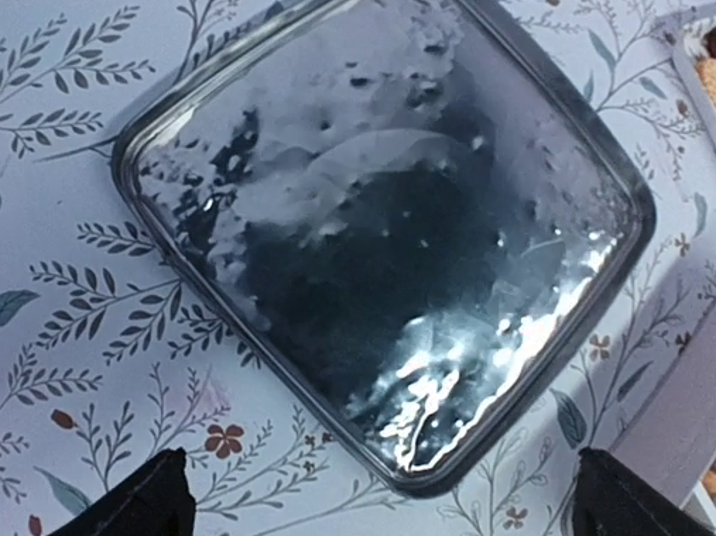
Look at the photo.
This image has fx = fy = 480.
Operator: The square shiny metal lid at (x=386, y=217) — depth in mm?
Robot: Looks like 186 millimeters.
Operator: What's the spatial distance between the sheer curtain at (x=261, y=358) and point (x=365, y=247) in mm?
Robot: I don't see the sheer curtain anywhere in the frame.
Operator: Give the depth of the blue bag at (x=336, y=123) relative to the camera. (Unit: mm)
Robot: I don't see any blue bag in this image.
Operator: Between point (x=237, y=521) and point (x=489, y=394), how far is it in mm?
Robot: Roughly 112 millimeters.
